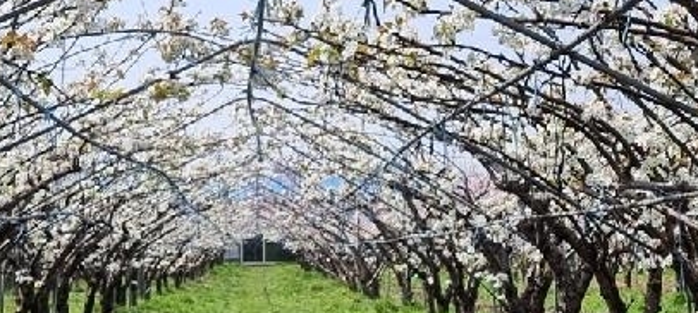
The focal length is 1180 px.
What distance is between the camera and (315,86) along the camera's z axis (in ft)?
45.7

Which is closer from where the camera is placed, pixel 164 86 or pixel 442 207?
pixel 164 86

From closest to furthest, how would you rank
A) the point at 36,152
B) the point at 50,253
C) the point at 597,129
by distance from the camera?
the point at 597,129, the point at 36,152, the point at 50,253

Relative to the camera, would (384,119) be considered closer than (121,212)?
Yes

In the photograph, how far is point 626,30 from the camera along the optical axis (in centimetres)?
573

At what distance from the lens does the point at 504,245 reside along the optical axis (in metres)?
20.2

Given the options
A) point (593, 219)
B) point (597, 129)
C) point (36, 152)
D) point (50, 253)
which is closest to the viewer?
point (597, 129)

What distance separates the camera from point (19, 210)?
1828 cm

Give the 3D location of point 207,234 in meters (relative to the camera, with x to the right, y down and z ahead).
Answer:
(-6.10, 3.36, 50.64)

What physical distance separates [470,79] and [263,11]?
230cm

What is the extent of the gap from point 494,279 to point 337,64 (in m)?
6.54

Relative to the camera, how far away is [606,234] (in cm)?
1438

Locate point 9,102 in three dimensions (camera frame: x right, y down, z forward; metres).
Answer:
(-3.39, -0.54, 11.76)

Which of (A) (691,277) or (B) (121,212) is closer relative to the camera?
(A) (691,277)

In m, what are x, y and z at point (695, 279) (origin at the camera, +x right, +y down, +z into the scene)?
(3.45, 1.23, 11.83)

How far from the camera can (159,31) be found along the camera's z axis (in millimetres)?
10622

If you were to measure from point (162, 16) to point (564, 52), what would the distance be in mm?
5552

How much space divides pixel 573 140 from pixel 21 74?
6331 mm

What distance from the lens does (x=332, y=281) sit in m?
57.6

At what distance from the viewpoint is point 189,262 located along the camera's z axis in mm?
58716

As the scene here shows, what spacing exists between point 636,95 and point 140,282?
36985 mm

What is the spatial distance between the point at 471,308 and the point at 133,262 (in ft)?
57.3

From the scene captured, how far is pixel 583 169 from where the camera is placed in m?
14.1
